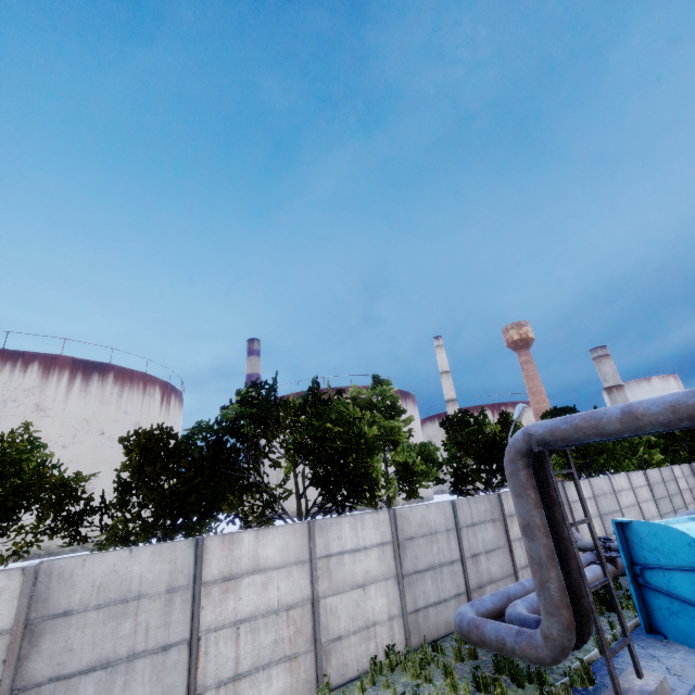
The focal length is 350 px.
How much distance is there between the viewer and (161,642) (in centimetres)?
696

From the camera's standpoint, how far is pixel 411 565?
10766mm

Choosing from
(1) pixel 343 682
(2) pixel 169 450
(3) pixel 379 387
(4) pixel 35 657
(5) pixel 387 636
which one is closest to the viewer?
(4) pixel 35 657

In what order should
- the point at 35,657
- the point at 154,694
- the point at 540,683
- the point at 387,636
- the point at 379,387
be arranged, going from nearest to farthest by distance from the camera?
the point at 35,657, the point at 154,694, the point at 540,683, the point at 387,636, the point at 379,387

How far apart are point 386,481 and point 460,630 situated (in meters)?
9.83

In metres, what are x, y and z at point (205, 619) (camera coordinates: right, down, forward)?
(-3.06, 5.87, 7.50)

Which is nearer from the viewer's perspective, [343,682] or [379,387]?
[343,682]

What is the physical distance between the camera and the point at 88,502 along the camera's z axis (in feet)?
32.0

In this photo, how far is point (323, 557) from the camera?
30.9 ft

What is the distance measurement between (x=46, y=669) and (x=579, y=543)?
16525mm

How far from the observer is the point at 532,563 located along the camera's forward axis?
23.8 ft

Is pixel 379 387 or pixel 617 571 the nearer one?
pixel 617 571

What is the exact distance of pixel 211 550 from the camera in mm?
8023

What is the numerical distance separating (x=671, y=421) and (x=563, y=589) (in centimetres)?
391

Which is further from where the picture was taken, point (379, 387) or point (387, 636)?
point (379, 387)

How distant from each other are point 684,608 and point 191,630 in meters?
11.7

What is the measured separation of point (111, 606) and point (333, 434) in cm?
745

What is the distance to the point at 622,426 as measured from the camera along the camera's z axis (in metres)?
6.35

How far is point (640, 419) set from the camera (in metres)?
6.14

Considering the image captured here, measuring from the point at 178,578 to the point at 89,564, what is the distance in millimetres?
1733

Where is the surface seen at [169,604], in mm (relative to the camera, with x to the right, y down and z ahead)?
(-3706, 5361, 7254)

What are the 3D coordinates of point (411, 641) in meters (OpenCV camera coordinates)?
(1.82, 8.39, 9.93)

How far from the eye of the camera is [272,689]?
7.70 meters
